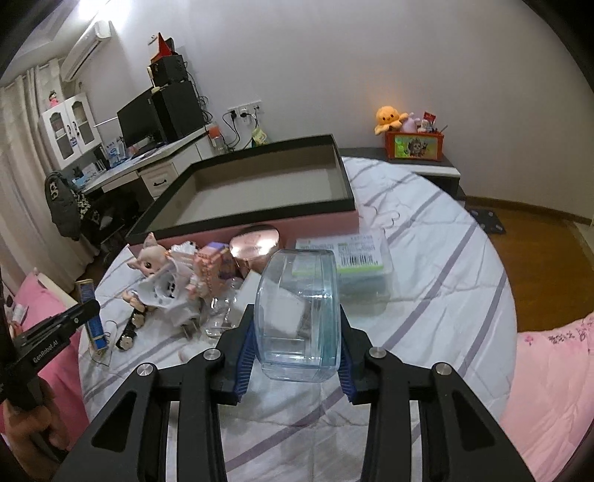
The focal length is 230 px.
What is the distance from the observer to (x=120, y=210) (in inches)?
58.92

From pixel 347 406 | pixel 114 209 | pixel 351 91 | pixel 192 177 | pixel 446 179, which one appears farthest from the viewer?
pixel 114 209

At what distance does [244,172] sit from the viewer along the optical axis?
408mm

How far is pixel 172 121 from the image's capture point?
3.435ft

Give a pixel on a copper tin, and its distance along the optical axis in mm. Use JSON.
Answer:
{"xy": [254, 245], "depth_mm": 189}

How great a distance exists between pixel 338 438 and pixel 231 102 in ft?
5.378

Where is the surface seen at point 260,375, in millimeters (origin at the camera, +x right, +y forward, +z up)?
(-24, 149, -88)

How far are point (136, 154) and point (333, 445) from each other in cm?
204.7

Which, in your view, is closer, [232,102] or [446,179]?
[446,179]

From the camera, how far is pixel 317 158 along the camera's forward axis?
38.0 centimetres

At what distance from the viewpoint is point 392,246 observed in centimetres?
21.6

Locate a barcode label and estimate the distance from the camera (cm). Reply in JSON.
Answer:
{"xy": [353, 260], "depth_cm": 17.4}

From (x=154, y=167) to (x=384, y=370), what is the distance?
1389mm

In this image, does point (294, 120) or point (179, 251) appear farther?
point (294, 120)

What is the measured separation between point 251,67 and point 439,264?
148.6 centimetres

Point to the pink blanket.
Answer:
[550,389]

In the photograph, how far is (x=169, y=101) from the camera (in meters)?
0.977

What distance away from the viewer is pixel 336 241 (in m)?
0.193

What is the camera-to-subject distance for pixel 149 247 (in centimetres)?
21.5

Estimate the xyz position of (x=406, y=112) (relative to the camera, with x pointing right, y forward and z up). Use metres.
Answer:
(0.674, 1.043, 0.845)

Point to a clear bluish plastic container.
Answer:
[301,312]
